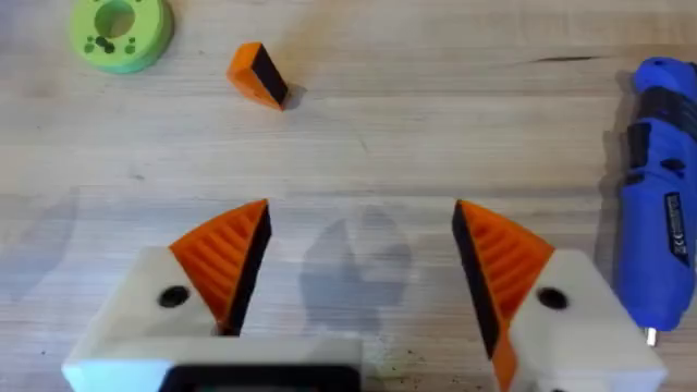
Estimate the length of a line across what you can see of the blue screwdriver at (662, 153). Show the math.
Actual size ≈ 20.3 cm
Endpoints: (650, 327), (669, 58)
Size in the image = √((669 − 650)² + (327 − 58)²) = 270 px
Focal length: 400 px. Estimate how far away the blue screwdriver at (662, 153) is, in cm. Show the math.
Distance = focal length × actual size ÷ size in the image = 400 × 20.3 ÷ 270 = 30.1 cm
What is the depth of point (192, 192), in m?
0.350
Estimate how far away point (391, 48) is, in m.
0.356
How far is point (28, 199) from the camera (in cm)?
35.9
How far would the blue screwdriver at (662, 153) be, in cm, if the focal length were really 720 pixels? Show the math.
Distance = focal length × actual size ÷ size in the image = 720 × 20.3 ÷ 270 = 54.1 cm
